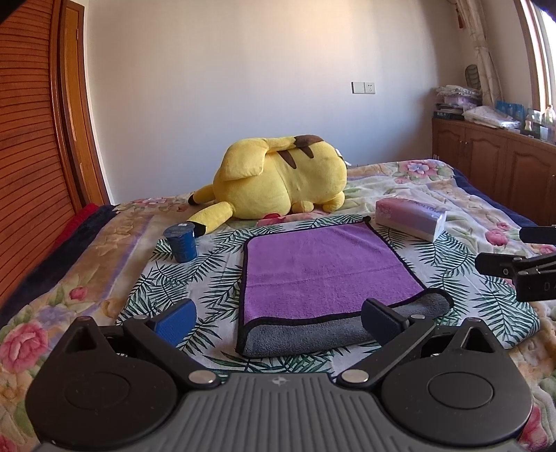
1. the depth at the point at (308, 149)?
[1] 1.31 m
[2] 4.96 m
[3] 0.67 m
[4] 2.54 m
[3]
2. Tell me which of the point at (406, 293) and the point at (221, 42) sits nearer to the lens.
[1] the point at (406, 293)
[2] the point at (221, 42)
[1]
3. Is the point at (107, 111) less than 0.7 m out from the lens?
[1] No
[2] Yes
[1]
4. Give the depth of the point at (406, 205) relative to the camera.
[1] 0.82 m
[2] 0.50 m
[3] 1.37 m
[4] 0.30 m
[2]
